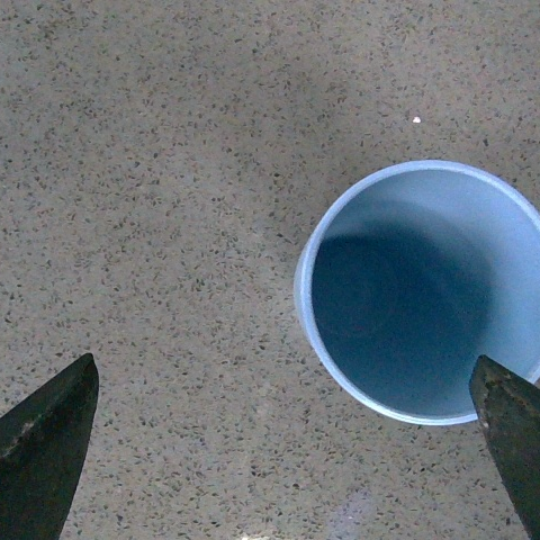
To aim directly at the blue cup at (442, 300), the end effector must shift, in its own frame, down.
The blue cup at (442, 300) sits 19.2 cm from the camera.
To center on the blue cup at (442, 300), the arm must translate right.
